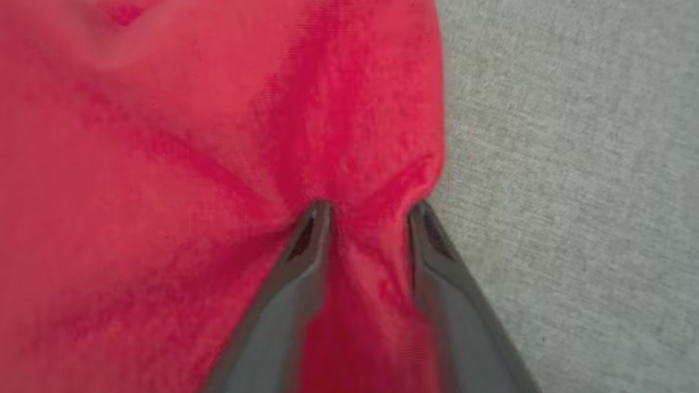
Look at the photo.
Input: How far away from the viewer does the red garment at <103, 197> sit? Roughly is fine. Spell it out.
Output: Nine centimetres.
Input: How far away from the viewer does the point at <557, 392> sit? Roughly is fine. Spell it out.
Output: Ten centimetres.
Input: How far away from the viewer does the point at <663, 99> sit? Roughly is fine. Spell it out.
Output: Eleven centimetres.
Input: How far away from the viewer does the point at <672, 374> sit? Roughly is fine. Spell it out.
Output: Ten centimetres.
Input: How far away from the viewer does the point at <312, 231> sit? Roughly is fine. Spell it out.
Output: Nine centimetres.
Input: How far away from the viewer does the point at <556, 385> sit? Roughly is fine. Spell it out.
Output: Ten centimetres.
